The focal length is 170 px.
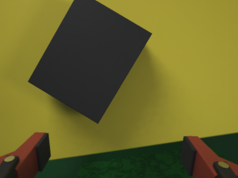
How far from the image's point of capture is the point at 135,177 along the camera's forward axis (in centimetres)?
84.5

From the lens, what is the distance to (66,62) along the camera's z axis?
0.228 meters

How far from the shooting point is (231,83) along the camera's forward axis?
0.288 metres

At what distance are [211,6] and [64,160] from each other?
3.662 feet

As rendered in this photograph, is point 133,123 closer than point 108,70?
No

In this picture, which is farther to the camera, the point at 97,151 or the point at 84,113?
the point at 97,151

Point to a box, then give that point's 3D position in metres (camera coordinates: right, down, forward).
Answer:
(89, 57), at (-0.040, -0.043, 0.228)

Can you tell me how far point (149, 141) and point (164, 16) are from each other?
8.20 inches

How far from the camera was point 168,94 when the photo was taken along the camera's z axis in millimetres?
289

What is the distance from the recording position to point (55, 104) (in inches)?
11.36

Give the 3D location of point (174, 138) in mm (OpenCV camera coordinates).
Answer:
(93, 84, 291)

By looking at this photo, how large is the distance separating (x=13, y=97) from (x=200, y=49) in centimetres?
32.5

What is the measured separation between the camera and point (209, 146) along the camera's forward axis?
3.514 feet

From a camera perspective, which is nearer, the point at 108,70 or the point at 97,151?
the point at 108,70

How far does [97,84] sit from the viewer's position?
9.02 inches

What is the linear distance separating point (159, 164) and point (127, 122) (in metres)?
0.760

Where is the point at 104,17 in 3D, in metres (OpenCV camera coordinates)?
(-0.019, -0.094, 0.226)

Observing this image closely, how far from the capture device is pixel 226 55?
0.287m
